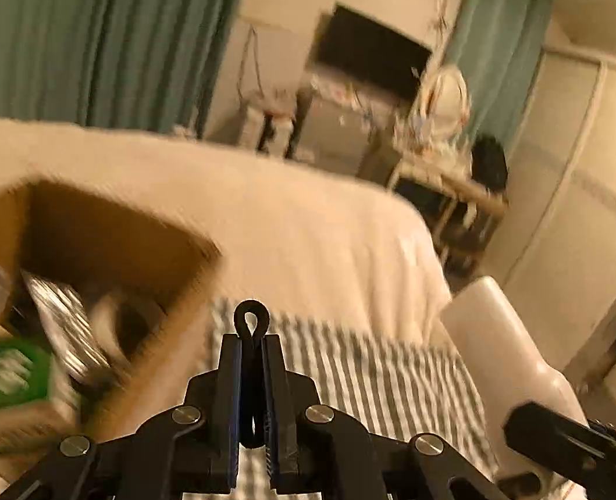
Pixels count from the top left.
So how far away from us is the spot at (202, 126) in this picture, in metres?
Depth: 2.130 metres.
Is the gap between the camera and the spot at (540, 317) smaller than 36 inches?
no
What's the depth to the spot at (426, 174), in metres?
Roughly 2.056 metres.
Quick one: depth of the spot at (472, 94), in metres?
Around 2.217 metres.
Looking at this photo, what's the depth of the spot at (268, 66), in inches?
That's 79.1 inches.
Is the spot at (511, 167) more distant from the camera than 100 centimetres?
yes
